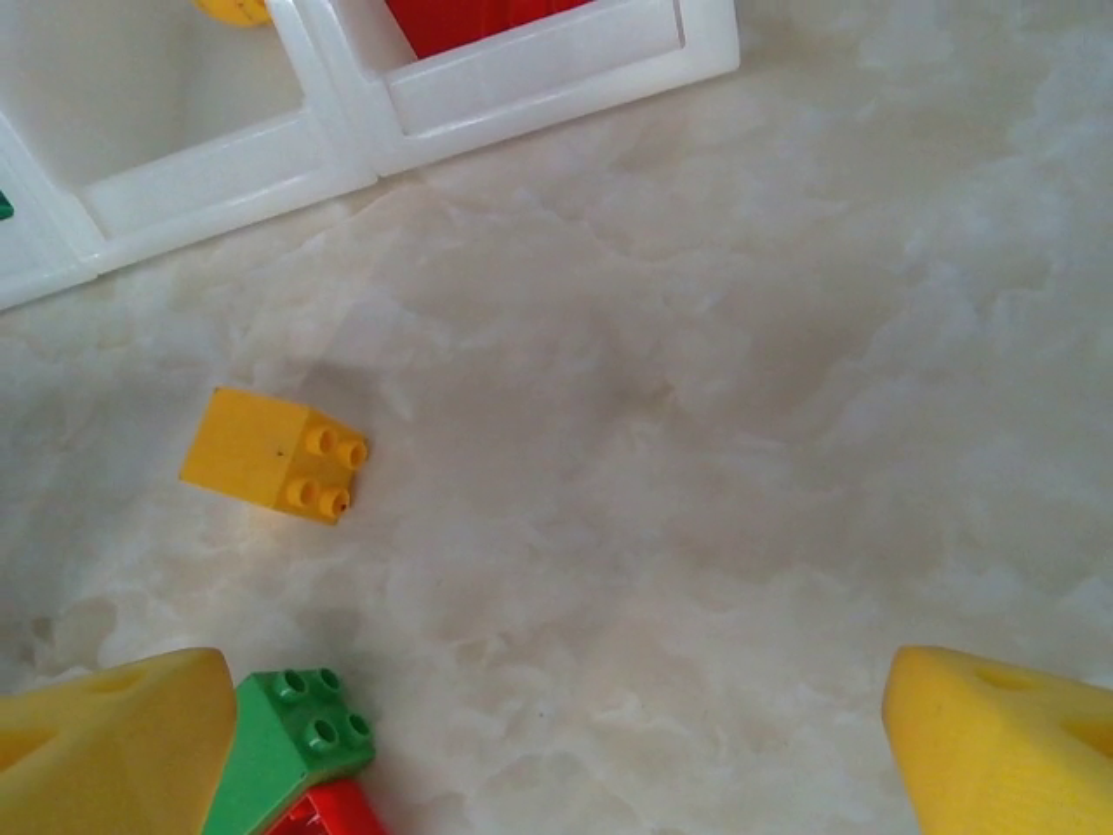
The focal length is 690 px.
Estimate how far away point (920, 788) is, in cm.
8.6
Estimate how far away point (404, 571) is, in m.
0.211
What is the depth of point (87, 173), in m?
0.247
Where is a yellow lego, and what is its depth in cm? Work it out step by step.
Pixel: (270, 453)
Edges: (199, 430), (355, 478)
Size in pixels = √((355 - 199)² + (478 - 430)²) = 163 px
Physical size ≈ 4.9 cm
Distance = focal length × physical size / size in pixels = 690 × 4.9 / 163 = 20.7 cm
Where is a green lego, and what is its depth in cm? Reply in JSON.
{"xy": [298, 740], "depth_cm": 17.3}
